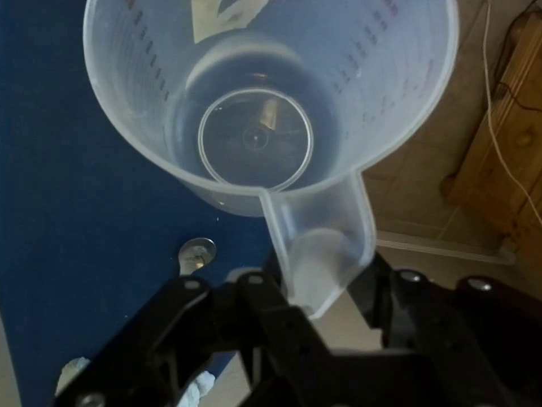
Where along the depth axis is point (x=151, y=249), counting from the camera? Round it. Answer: approx. 0.40 meters
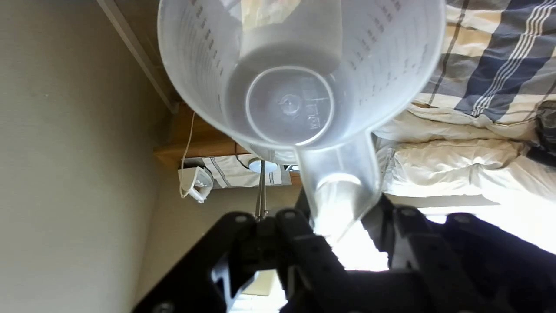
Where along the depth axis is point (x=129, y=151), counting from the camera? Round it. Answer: approx. 1.45 meters
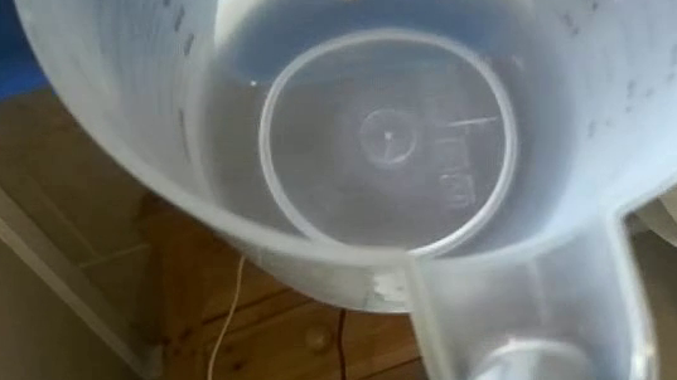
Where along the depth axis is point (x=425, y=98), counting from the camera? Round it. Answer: approx. 0.24 meters
